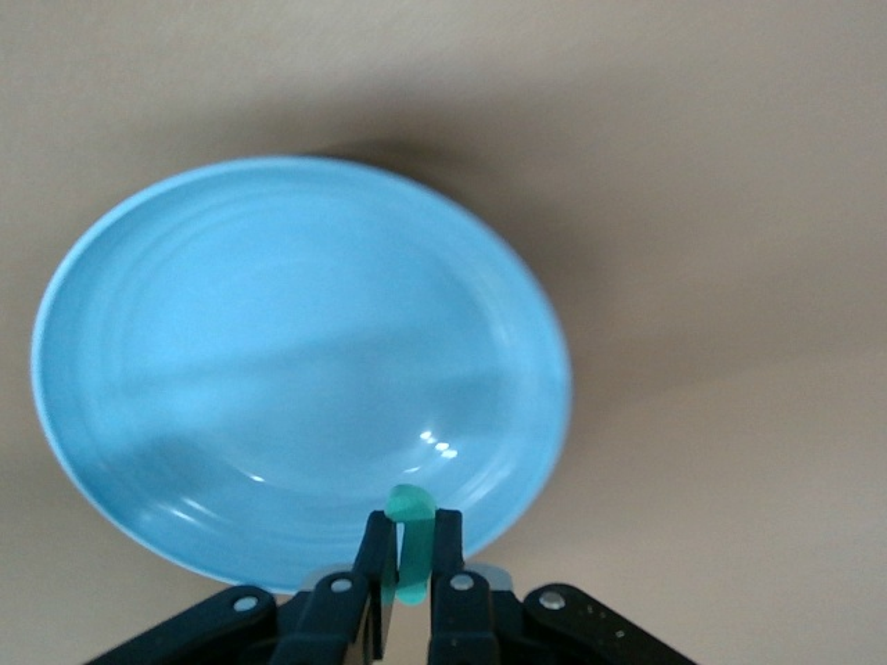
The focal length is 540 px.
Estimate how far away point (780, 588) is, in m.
0.319
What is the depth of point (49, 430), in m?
0.197
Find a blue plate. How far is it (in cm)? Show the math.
Pixel: (277, 359)
Edges: (42, 424), (554, 314)
Apparent size = √((554 - 42)² + (424 - 314)²) = 524 px
True size ≈ 19.4 cm
Distance = focal length × true size / apparent size = 540 × 19.4 / 524 = 20.0 cm
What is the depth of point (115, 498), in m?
0.220
